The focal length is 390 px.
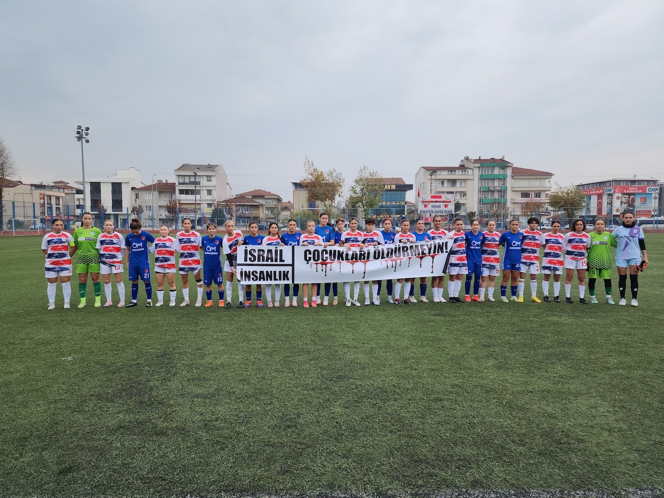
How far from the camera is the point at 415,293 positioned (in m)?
8.73

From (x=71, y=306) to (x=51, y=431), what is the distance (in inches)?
207

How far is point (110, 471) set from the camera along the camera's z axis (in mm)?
2479

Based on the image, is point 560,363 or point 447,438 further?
point 560,363

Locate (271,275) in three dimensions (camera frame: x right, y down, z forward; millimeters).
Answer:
(-1165, 505, 7438)

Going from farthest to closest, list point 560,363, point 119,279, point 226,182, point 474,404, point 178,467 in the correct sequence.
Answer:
point 226,182, point 119,279, point 560,363, point 474,404, point 178,467

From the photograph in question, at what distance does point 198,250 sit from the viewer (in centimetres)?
743

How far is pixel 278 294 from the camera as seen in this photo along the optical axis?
762 cm

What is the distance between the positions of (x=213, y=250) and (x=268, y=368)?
3.85 metres

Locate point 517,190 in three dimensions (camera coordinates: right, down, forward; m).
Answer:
(30.85, -9.79, 64.19)

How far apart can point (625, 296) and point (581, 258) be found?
5.00ft

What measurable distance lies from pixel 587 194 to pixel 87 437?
277ft

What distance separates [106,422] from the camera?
10.1ft

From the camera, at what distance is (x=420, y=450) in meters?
2.68

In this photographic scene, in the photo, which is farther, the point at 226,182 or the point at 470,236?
the point at 226,182

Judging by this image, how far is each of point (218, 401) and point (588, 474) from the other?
279 cm

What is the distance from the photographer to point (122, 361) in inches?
173

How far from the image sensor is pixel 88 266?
7449mm

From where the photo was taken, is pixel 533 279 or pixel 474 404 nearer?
pixel 474 404

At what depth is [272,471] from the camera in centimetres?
247

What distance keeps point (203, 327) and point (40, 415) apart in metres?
2.76

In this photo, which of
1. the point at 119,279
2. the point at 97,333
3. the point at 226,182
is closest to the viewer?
the point at 97,333

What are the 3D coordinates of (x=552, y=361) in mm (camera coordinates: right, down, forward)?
(2478, 1267, 4332)
